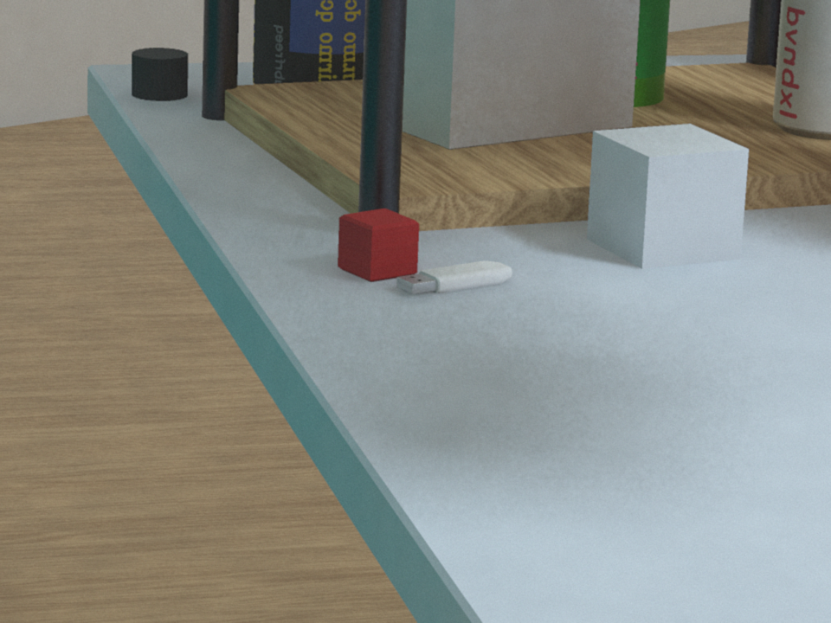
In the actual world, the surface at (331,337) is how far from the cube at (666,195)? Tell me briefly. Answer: roughly 0.6 ft
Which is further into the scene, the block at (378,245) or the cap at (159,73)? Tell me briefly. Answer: The cap.
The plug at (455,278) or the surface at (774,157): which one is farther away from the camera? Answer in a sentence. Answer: The farther one is the surface at (774,157).
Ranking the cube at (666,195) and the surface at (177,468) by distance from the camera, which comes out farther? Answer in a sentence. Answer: I'd go with the surface at (177,468).
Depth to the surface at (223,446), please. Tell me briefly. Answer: About 9.6 ft.
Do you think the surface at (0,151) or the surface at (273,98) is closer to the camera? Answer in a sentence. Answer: Pretty sure it's the surface at (273,98).
